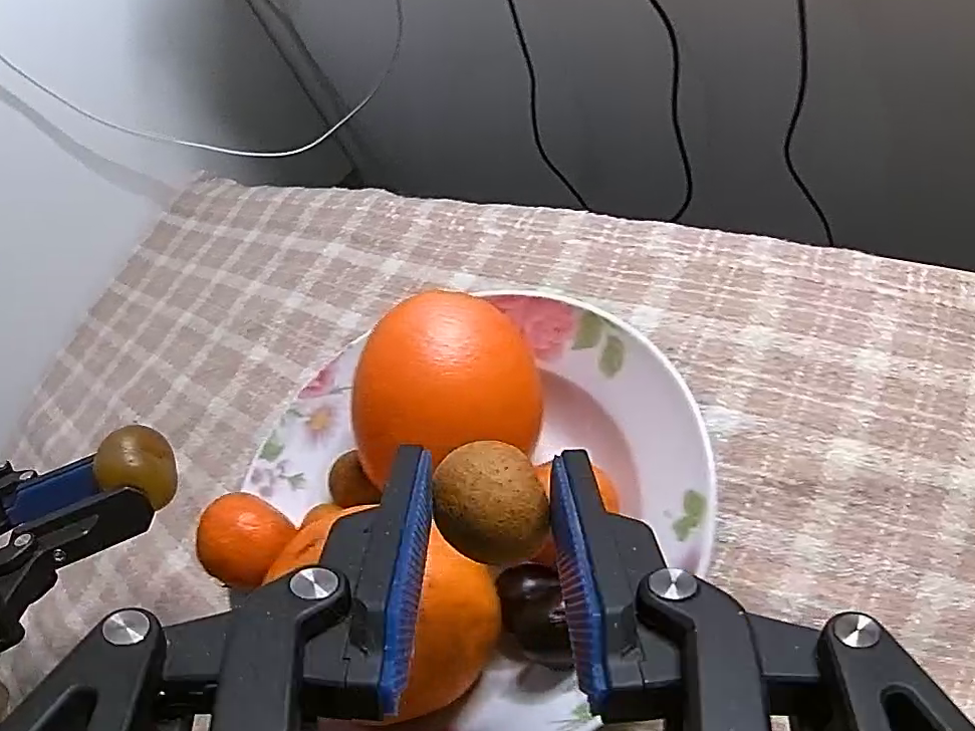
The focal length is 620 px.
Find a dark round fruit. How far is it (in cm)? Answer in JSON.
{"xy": [531, 605], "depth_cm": 16.3}
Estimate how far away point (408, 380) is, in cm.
18.8
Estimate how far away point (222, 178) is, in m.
0.563
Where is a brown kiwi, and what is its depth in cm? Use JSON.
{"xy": [491, 500], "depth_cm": 11.7}
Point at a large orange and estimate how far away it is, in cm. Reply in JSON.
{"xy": [448, 385], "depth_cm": 18.6}
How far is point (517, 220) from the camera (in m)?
0.326
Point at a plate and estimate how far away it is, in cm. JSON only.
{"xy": [667, 410], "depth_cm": 19.1}
